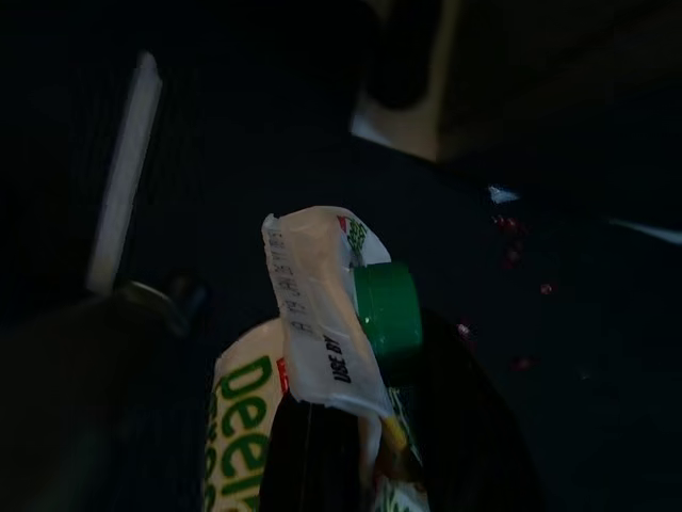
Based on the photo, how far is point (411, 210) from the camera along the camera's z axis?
2.259ft

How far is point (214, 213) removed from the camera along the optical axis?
62.8 cm

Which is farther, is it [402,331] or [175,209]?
[175,209]

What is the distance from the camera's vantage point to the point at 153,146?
0.612 meters

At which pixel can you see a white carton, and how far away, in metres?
[321, 320], 0.074 metres

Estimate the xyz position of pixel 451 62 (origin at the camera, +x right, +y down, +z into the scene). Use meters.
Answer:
(0.169, -0.305, 0.698)

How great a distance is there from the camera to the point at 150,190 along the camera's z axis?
0.611 m

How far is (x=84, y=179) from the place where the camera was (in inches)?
23.46

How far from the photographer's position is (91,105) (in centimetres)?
59.8

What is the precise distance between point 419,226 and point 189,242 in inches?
14.05

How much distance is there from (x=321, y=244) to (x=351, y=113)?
61.5cm

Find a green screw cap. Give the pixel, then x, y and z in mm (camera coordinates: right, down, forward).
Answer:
(385, 307), at (7, 11, 82)

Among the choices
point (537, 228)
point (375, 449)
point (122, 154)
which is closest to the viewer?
point (375, 449)

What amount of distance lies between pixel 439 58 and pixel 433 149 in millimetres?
148

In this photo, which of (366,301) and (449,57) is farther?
(449,57)

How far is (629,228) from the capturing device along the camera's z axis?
2.636ft

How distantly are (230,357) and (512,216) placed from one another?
691 millimetres

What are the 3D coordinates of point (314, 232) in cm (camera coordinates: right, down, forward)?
(-0.7, -0.4, 9.3)

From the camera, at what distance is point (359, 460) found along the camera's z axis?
0.069m
